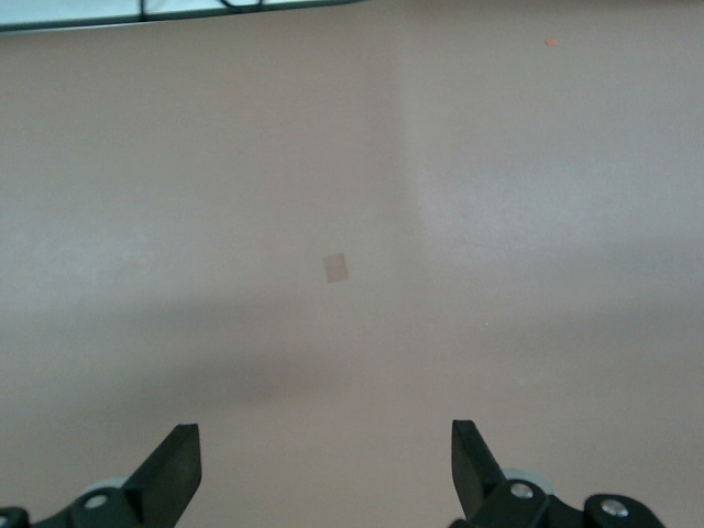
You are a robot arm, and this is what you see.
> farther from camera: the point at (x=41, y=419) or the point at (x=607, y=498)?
point at (x=41, y=419)
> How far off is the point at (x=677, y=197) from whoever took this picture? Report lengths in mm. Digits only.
471
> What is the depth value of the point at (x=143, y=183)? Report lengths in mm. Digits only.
458
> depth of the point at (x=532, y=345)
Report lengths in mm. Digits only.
475
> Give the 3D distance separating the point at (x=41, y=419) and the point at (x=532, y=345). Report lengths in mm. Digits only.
551
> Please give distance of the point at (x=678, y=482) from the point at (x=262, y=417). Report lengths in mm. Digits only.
480
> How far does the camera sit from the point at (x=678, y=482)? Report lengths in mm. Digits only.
485
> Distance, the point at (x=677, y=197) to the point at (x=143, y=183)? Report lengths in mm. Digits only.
588
